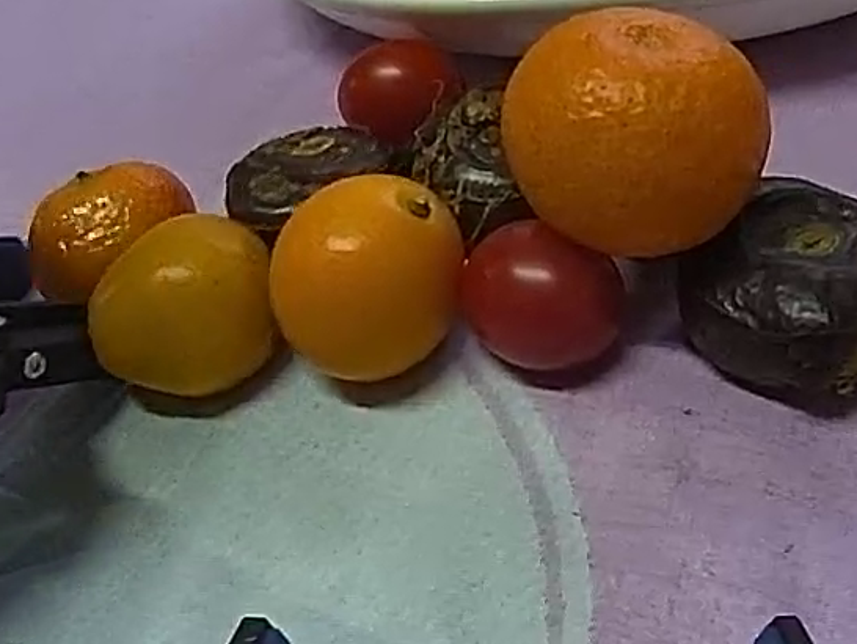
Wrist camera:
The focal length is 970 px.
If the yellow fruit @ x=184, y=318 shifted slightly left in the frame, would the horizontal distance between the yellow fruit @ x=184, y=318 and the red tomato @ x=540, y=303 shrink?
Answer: no
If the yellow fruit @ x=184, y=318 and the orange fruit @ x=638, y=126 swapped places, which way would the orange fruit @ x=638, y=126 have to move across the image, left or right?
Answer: left
